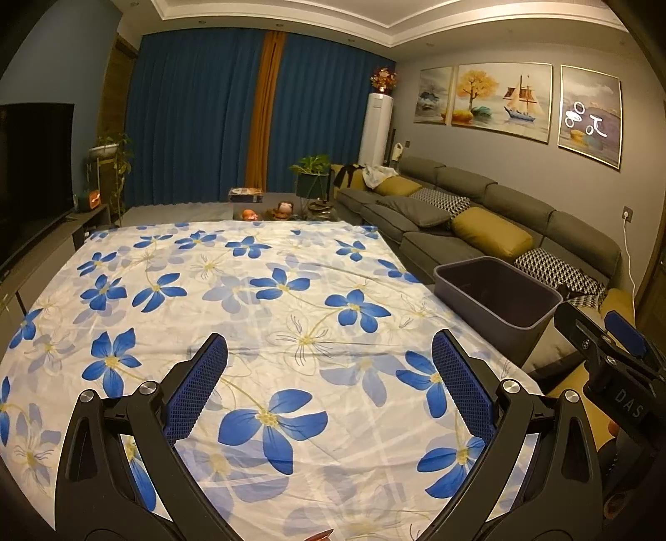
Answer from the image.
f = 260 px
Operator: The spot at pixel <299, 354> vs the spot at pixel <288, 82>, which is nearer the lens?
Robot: spot at pixel <299, 354>
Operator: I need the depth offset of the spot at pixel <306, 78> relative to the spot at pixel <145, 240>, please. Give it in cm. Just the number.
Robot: 210
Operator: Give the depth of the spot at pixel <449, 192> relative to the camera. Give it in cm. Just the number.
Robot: 216
